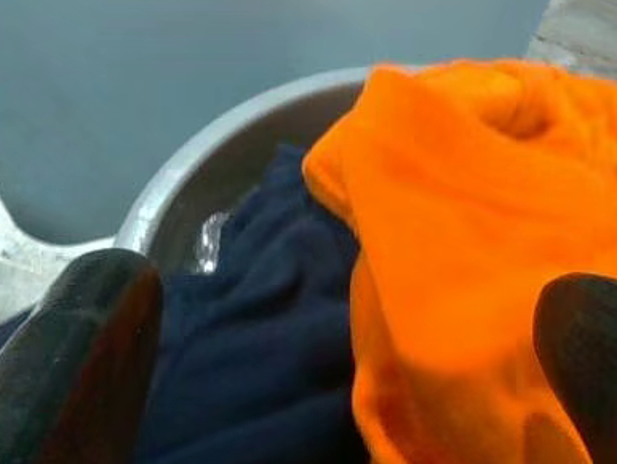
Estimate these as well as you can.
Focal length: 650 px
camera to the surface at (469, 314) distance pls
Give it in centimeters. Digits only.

12.3

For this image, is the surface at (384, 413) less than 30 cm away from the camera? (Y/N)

Y

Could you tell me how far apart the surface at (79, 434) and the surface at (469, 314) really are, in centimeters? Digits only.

7.9

